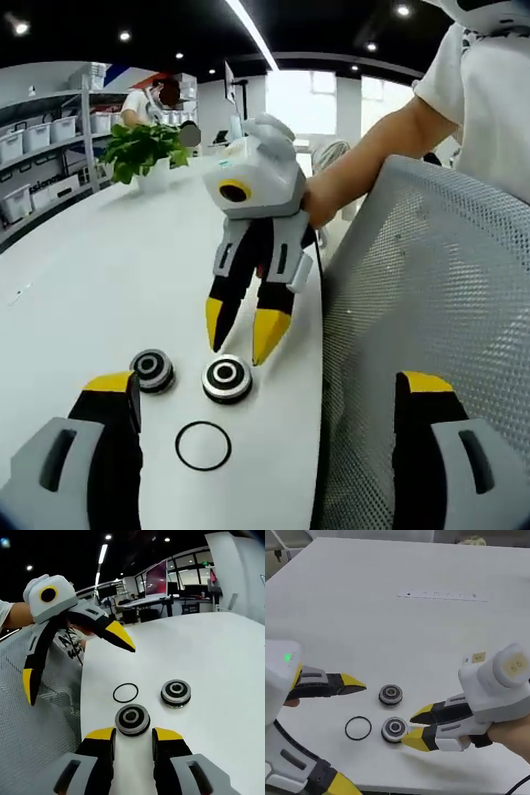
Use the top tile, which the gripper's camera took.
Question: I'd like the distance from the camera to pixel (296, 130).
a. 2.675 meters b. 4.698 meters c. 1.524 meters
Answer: b

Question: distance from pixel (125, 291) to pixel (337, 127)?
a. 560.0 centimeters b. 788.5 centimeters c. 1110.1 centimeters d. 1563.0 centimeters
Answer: a

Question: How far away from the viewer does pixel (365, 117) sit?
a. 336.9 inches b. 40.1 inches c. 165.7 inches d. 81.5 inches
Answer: c

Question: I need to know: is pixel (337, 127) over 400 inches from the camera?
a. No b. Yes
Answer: a

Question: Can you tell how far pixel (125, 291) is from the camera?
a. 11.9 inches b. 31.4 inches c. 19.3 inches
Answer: a

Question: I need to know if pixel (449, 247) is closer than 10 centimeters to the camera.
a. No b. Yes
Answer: a

